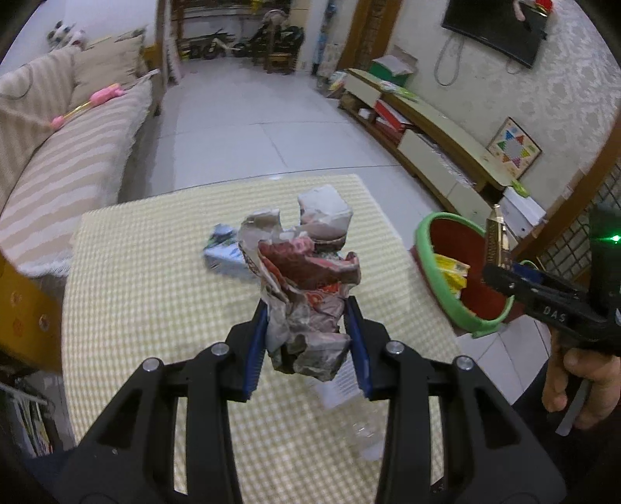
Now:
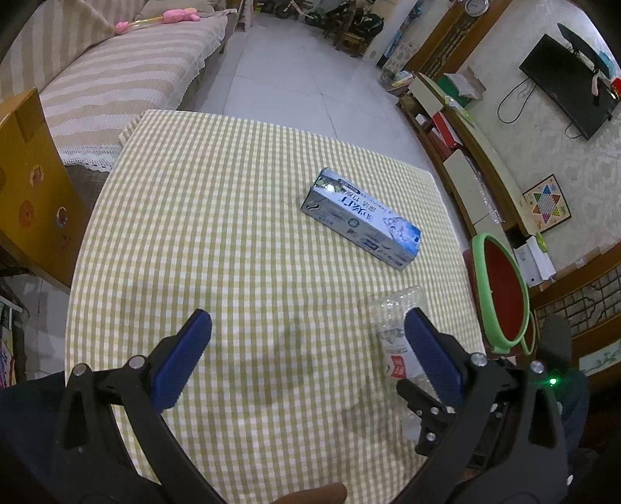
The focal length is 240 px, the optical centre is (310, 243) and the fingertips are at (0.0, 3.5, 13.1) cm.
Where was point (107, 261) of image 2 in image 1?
[84, 350]
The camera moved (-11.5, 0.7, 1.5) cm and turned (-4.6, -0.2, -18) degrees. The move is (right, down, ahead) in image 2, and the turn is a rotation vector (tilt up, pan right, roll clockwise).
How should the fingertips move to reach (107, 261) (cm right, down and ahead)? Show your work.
Match in image 1: (84, 350)
Lens distortion: too large to triangulate
Depth ≈ 16.1 cm
Right of the camera ≈ -18.6 cm
Down from the camera ≈ 1.6 cm
From the fingertips = (right, down, depth) − fingertips = (-18.6, 1.6, 16.1) − (0.0, 3.5, 13.1) = (-18.6, -1.9, 3.0) cm
Would closing now pinch that exact spot? no
